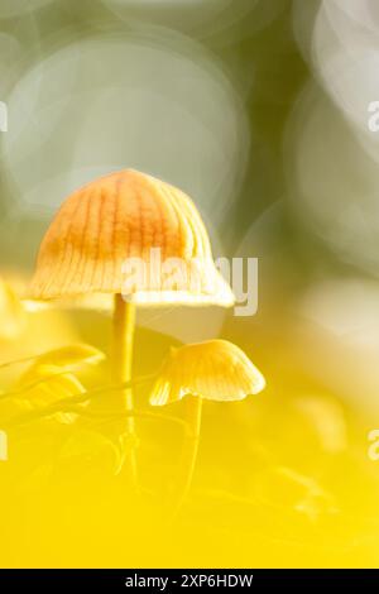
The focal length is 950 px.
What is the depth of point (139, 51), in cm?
11.8
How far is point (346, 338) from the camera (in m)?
0.12
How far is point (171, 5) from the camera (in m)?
0.12
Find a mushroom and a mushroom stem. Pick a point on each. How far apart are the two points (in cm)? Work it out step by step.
Mushroom: at (121, 243), depth ≈ 9.0 cm
Mushroom stem: at (125, 372), depth ≈ 9.4 cm
Gap across the image ≈ 1.3 cm
Depth gap = 9.4 - 9.0 = 0.4 cm
Straight-line distance = sqrt(gap across the image^2 + depth gap^2) = sqrt(1.3^2 + 0.4^2) = 1.4 cm
